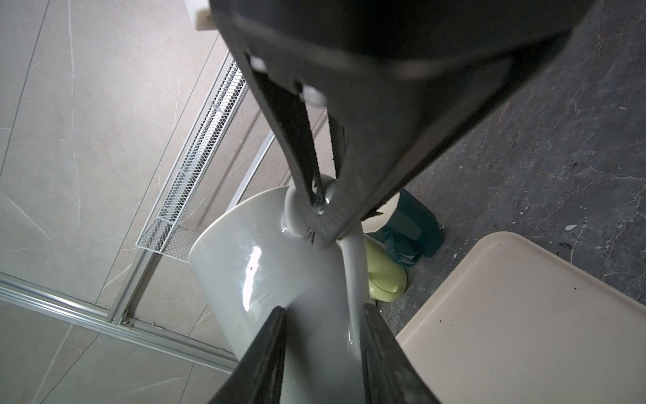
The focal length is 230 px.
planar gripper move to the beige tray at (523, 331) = right: 19cm and down: 12cm
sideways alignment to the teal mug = right: 12cm
